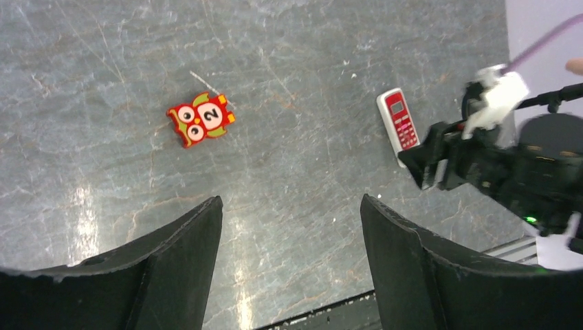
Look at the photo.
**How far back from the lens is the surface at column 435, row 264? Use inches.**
The surface at column 435, row 264 sits about 2.9 in away.

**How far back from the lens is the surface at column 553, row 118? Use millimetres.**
The camera is 261 mm from the surface at column 553, row 118.

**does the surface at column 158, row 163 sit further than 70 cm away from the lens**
Nope

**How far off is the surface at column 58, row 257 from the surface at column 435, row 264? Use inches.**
My estimate is 14.0 in.

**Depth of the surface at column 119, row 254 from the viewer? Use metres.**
Somewhere near 0.082 m.

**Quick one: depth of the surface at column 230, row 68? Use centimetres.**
It's 38.4 cm away.

